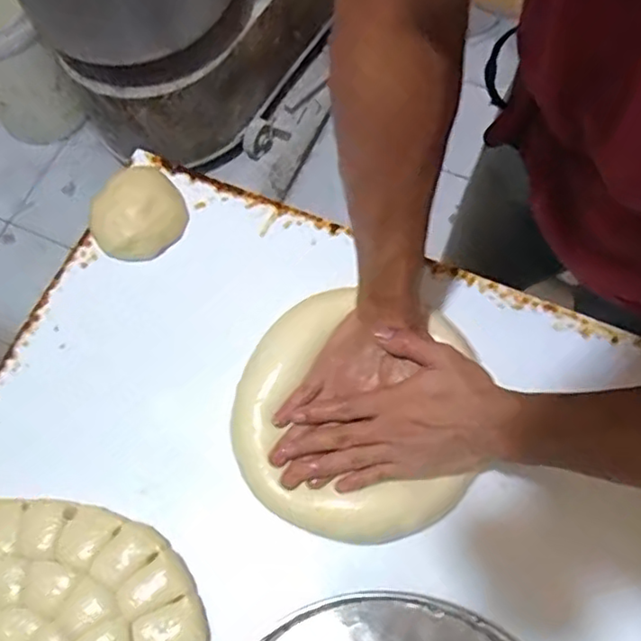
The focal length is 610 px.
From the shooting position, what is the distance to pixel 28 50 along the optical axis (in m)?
1.568

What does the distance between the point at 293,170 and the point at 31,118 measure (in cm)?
72.8

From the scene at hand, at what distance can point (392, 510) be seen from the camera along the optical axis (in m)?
0.526

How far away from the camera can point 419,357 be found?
0.524 meters

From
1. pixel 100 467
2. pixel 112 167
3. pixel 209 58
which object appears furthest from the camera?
pixel 112 167

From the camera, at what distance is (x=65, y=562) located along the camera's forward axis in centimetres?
52.8

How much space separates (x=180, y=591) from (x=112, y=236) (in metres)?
0.370

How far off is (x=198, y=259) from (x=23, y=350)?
209mm

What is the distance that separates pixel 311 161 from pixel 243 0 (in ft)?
1.463

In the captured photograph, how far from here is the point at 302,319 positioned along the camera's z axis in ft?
1.938

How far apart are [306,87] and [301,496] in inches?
57.10

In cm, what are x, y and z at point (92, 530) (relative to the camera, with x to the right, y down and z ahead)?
(-21.0, 19.4, 53.9)

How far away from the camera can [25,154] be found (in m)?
1.730

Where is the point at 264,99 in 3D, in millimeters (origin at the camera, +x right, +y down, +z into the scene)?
(-154, -588, 1707)

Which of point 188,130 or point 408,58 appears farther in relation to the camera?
point 188,130

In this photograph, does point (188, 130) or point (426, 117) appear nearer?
point (426, 117)

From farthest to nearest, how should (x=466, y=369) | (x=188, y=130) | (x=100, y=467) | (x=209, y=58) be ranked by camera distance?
(x=188, y=130)
(x=209, y=58)
(x=100, y=467)
(x=466, y=369)

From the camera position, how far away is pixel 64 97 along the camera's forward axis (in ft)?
5.640

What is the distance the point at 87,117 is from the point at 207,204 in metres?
1.295

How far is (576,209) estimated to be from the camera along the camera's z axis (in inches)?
20.65

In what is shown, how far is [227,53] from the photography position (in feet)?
4.849

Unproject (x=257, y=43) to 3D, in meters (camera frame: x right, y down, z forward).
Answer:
(-0.157, -0.668, 1.558)

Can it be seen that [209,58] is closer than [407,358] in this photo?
No
